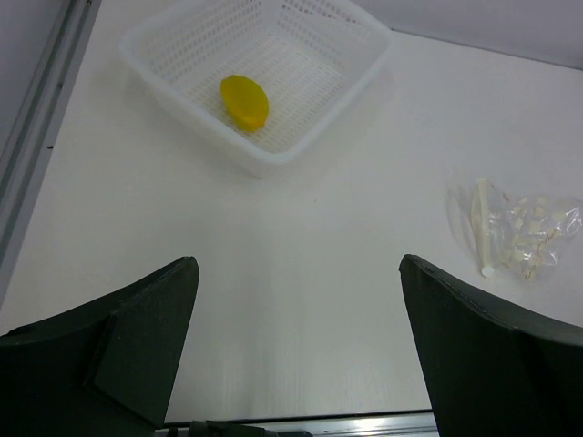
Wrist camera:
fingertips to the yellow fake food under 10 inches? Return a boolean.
false
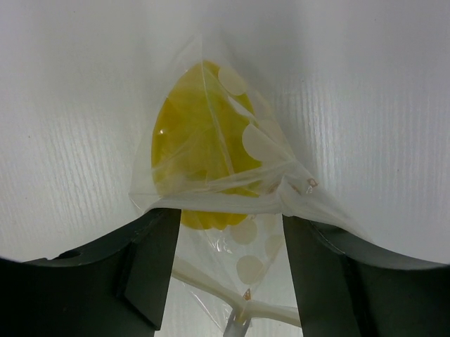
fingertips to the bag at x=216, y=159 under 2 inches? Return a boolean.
true
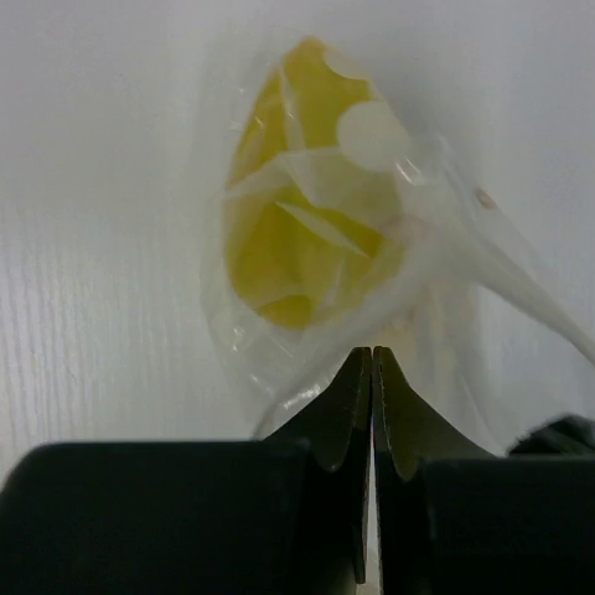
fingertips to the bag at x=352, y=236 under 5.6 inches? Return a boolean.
true
